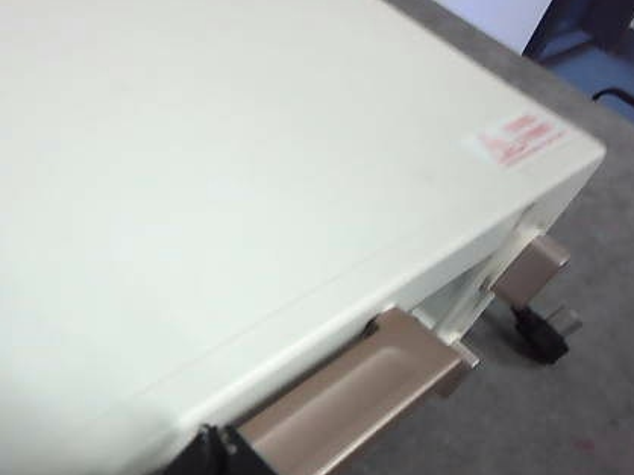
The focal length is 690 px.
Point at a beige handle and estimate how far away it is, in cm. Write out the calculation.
Position in the image: (373, 393)
Endpoints: (328, 364), (380, 429)
Size in pixels = sqrt((380 - 328)**2 + (429 - 364)**2) = 83 px
True size ~ 2.3 cm
Depth = focal length * true size / size in pixels = 690 * 2.3 / 83 = 19.1 cm
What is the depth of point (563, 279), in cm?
56.4
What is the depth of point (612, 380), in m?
0.498
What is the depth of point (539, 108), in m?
0.297
